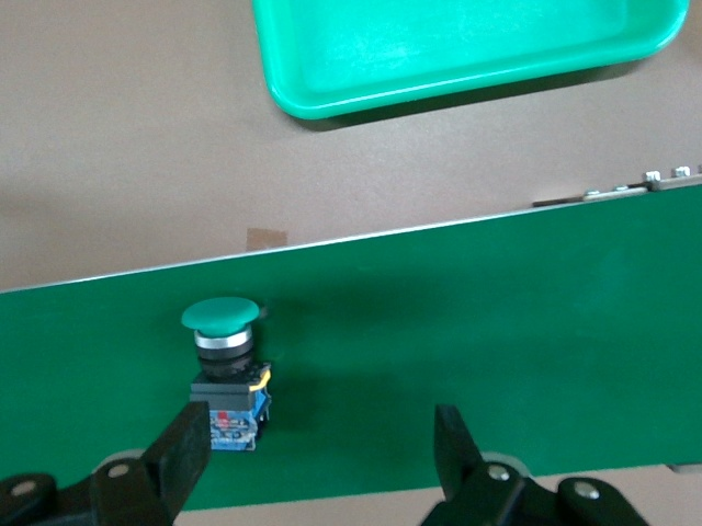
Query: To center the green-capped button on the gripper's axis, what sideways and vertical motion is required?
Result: left 5.8 cm; up 2.6 cm
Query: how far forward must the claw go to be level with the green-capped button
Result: 5.7 cm
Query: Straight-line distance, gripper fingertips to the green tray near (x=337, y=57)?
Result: 23.3 cm
